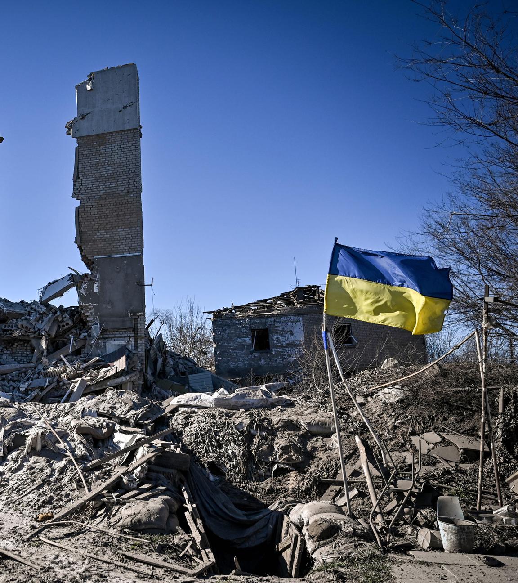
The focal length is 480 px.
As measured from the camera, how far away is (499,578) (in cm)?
522

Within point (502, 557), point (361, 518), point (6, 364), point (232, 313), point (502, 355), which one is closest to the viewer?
point (502, 557)

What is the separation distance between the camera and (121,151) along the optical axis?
1661 cm

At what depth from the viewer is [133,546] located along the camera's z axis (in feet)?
18.7

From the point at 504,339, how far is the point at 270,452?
18.6 ft

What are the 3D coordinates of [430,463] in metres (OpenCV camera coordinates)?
(3.21, 3.20, 8.88)

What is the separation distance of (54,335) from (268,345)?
8838mm

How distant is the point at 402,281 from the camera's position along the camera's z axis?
23.5ft

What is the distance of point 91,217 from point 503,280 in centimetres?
1297

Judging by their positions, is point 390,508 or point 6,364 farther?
point 6,364

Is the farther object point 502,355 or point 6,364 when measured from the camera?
point 6,364

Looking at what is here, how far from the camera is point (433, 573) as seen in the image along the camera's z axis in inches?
208

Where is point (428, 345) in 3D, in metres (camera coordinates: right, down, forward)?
(8.62, 2.74, 24.27)

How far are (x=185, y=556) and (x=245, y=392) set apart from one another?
5.71m

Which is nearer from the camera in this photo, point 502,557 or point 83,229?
point 502,557

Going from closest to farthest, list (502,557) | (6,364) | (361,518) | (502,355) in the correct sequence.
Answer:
(502,557) → (361,518) → (502,355) → (6,364)

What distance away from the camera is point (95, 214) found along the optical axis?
1655 centimetres

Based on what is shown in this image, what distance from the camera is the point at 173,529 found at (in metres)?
6.41

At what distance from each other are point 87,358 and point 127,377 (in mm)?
2229

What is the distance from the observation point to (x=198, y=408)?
10828mm

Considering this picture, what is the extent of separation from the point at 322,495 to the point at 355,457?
41.1 inches

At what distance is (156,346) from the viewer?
57.4 ft

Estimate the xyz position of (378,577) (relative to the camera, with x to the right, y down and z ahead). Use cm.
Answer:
(128, 307, 512)
